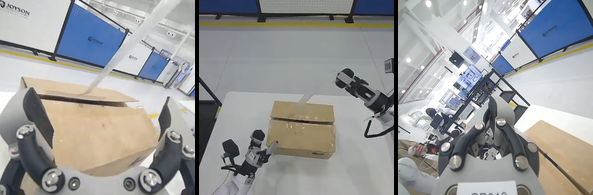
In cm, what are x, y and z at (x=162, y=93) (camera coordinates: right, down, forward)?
(215.1, -13.0, 422.0)

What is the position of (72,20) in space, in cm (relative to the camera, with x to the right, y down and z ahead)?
(-42.5, -131.4, 216.6)

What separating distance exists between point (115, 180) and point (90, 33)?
272.7 cm

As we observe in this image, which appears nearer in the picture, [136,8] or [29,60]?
[29,60]

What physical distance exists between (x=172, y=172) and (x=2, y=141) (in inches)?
15.26

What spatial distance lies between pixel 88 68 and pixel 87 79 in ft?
1.82

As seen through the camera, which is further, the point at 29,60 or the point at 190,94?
the point at 190,94

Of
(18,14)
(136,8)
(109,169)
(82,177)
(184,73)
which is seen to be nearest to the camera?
(82,177)

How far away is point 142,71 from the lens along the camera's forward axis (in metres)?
4.12

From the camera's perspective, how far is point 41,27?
202.9 centimetres

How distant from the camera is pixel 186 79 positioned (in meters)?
5.92

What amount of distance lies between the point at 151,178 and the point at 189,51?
800.5 centimetres

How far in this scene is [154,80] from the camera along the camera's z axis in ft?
15.78

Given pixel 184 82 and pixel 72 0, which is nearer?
pixel 72 0

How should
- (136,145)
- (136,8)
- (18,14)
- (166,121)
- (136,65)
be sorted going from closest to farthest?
(166,121) → (136,145) → (18,14) → (136,65) → (136,8)

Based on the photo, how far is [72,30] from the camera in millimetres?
2272

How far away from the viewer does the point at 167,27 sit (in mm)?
6466

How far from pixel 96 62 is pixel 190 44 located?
5.96 m

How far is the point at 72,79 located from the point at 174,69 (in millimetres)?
4618

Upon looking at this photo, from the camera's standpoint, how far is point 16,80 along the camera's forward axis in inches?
58.58

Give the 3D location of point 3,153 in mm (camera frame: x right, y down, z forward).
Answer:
(-222, 131, 310)

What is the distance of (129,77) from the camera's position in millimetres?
3964

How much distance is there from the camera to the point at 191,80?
5765 millimetres
